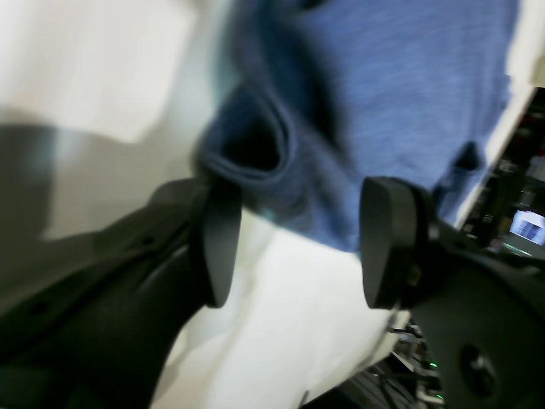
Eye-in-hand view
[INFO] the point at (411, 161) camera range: 26.2 cm
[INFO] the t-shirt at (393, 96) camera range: 19.1 cm
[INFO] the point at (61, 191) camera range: 9.0 cm
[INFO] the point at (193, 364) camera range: 16.2 cm
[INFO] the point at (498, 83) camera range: 35.8 cm
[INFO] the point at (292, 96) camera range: 12.9 cm
